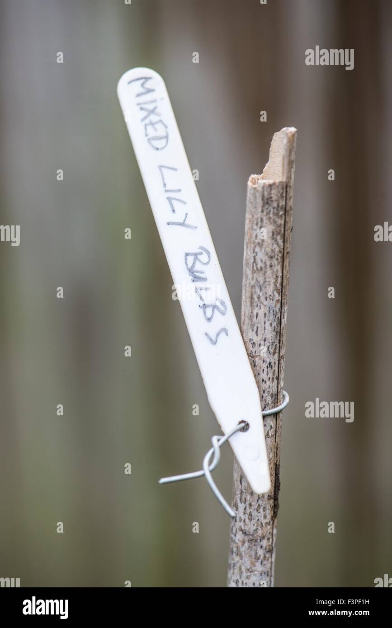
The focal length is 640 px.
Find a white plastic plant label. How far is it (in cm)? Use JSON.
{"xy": [196, 269], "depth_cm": 17.7}
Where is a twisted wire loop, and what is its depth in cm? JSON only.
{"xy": [217, 457], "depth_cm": 17.0}
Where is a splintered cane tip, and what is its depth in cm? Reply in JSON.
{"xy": [277, 157], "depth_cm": 17.9}
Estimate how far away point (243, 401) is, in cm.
18.0
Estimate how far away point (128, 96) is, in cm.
17.4
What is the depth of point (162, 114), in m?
0.174
